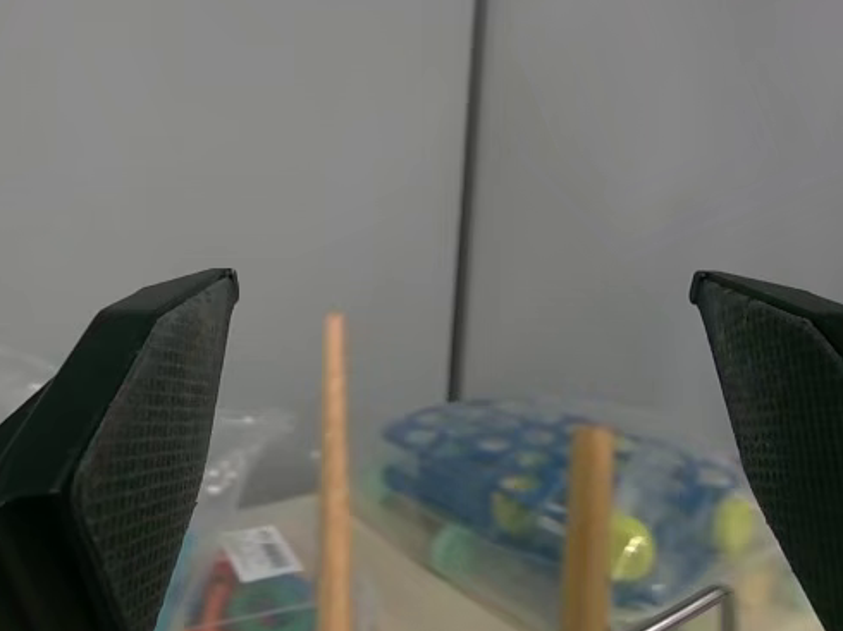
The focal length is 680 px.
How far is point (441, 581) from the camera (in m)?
0.474
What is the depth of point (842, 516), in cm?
6.9
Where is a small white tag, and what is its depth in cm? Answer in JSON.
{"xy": [258, 552], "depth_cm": 40.1}
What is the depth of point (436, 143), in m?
0.818
